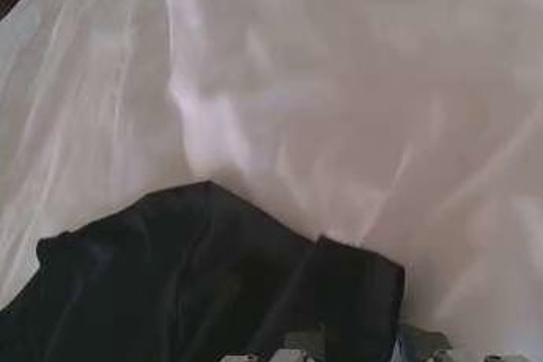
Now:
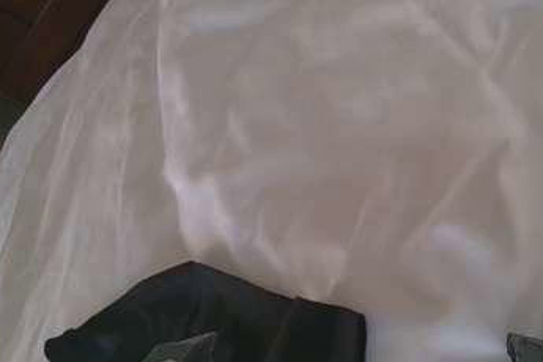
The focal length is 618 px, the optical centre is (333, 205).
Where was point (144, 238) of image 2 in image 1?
[143, 154]
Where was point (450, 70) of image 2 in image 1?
[519, 7]
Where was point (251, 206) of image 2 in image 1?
[271, 133]
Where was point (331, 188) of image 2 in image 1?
[367, 121]
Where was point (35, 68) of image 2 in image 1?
out of view
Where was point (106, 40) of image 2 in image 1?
out of view
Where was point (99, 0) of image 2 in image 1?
out of view
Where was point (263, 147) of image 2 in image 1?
[289, 70]
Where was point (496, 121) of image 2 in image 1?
out of view
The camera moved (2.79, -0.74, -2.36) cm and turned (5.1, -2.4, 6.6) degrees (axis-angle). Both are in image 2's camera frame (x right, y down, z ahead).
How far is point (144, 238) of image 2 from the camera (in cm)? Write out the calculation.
Match in image 1: (143, 154)
Lens distortion: small
With the camera's turn undone = (143, 154) rotated by (-5.1, 2.4, -6.6) degrees = (170, 230)
Shift in x = 170 - 144 = 26 px
Pixels from centre = 170 - 333 = -163 px
Depth = (focal length × move right - pixels from centre × move ahead) / shift = (618 × 2.79 - (-163) × (-2.36)) / 26 = (1724.22 - 384.68) / 26 = 1339.54 / 26 = 51.5 cm
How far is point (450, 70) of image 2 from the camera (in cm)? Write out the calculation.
Match in image 1: (519, 7)
Lens distortion: small
With the camera's turn undone = (519, 7) rotated by (-5.1, 2.4, -6.6) degrees = (522, 43)
Shift in x = 522 - 450 = 72 px
Pixels from centre = 522 - 333 = 189 px
Depth = (focal length × move right - pixels from centre × move ahead) / shift = (618 × 2.79 - 189 × (-2.36)) / 72 = (1724.22 - (-446.04)) / 72 = 2170.26 / 72 = 30.1 cm
